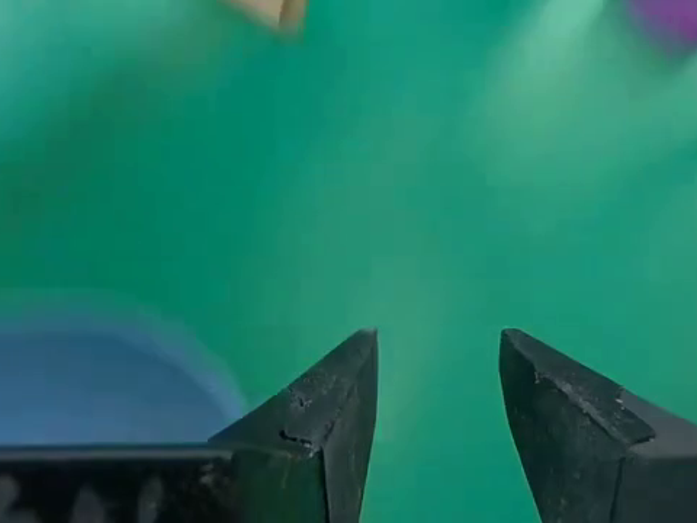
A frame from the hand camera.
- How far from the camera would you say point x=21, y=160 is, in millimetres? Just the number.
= 281
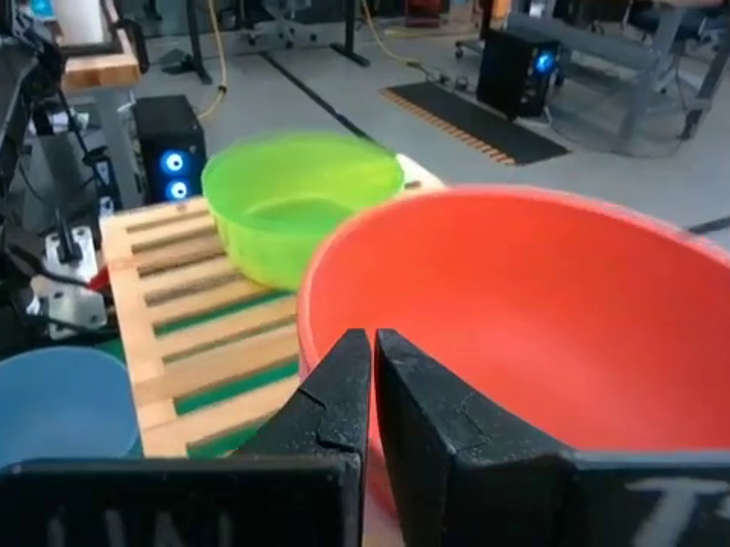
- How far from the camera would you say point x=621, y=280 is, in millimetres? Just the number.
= 182
